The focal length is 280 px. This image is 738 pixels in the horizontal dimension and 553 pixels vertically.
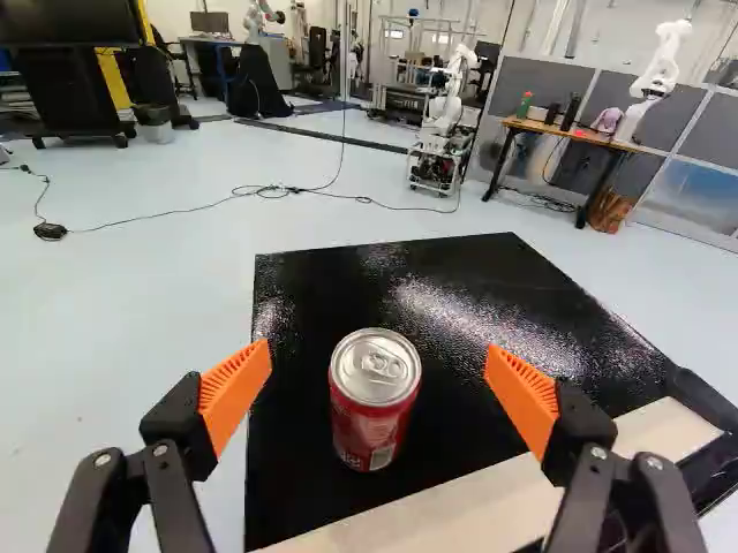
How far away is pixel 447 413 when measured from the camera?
0.267 metres

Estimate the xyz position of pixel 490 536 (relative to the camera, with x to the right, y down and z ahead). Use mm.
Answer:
(76, 172, 191)

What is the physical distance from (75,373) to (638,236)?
4.025 meters

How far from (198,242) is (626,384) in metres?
2.091

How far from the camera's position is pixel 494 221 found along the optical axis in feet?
8.195

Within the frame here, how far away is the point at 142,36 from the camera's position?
248.6 cm

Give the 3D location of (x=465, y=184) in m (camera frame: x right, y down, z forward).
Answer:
(0.971, -1.237, 3.192)

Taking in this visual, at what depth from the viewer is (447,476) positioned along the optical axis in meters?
0.228

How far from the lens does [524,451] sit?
0.811 ft

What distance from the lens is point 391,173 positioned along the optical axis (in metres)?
3.159

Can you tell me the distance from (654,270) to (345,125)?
14.978ft

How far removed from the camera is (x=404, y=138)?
439.5 centimetres

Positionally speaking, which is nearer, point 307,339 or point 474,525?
point 474,525

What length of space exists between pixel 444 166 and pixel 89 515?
9.809 ft

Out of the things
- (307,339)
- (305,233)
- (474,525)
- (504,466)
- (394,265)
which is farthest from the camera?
(305,233)

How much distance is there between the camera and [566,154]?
2.773 metres

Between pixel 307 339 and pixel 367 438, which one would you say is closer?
pixel 367 438

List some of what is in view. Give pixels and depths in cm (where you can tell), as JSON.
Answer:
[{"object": "pale strip", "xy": [497, 508], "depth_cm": 20.4}, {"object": "red drink can", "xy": [376, 401]}]
